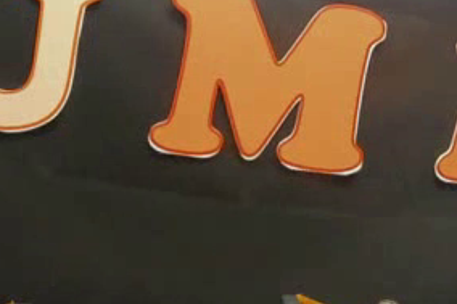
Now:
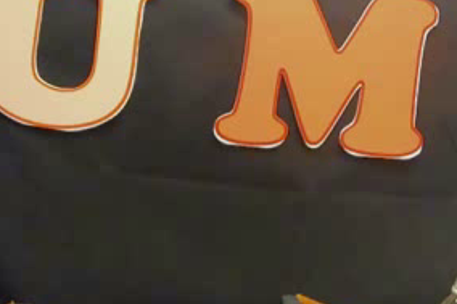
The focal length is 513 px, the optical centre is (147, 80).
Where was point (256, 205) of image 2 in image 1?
[189, 213]
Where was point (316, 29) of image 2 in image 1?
[256, 40]
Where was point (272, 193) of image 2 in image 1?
[208, 203]
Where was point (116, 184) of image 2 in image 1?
[52, 186]
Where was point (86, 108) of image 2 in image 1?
[24, 110]
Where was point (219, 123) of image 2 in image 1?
[154, 131]
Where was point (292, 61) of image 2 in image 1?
[230, 72]
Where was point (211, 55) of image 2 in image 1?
[149, 63]
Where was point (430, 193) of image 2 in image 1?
[370, 210]
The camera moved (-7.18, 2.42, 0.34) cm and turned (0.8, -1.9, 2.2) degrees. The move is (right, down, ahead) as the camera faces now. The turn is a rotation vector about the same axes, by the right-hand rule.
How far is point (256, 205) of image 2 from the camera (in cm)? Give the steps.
Same point in image 1: (189, 213)
Lens distortion: too large to triangulate
Estimated depth: about 79.3 cm
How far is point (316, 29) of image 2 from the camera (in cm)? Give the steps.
Same point in image 1: (256, 40)
Lens distortion: too large to triangulate
Estimated depth: about 78.4 cm
